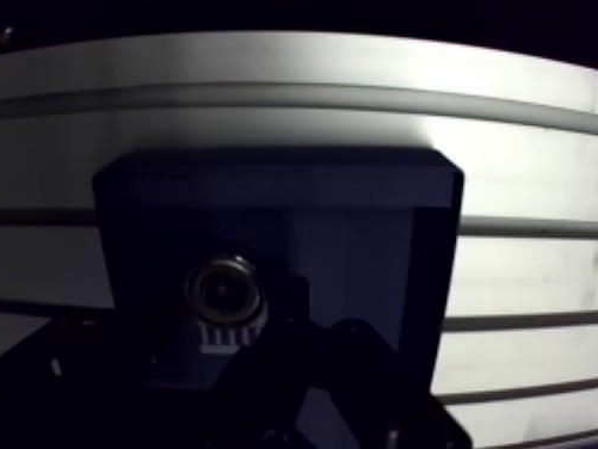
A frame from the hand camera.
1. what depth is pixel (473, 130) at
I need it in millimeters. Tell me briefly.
The camera is 168 millimetres from pixel (473, 130).
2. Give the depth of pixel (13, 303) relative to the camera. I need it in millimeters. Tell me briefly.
It's roughly 204 millimetres from the lens.
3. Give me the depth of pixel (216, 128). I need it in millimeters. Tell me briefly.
It's about 169 millimetres away.
